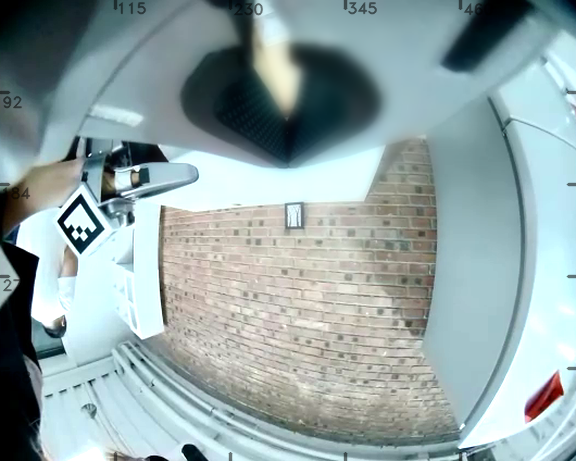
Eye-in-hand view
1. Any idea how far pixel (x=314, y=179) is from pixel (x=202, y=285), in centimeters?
115.6 cm
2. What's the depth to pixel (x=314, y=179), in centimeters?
61.4 cm
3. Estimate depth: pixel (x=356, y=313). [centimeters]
77.6 cm
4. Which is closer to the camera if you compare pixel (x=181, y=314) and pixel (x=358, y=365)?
pixel (x=358, y=365)
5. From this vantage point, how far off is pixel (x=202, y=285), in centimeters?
118.5 cm
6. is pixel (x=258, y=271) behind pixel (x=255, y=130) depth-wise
yep
